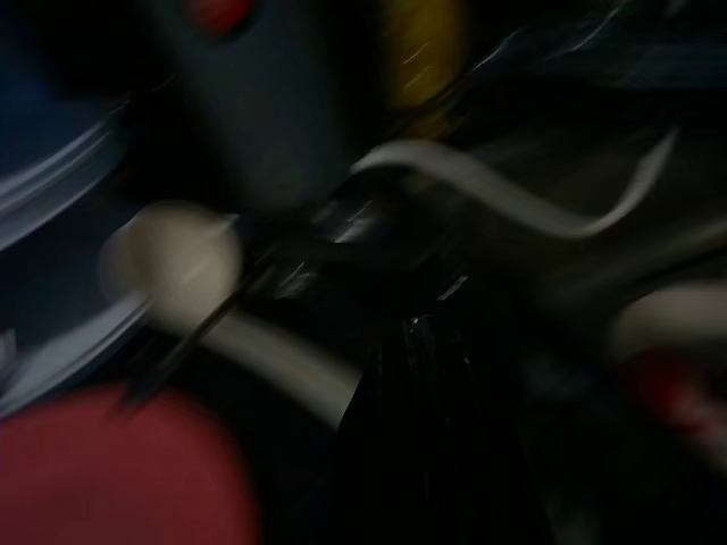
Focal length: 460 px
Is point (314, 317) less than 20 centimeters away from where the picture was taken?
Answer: No
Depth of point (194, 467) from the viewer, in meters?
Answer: ~0.239 meters
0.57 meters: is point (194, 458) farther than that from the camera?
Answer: No
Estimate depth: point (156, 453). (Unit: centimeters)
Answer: ~24.7 centimeters
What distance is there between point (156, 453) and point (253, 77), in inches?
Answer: ~9.1 inches
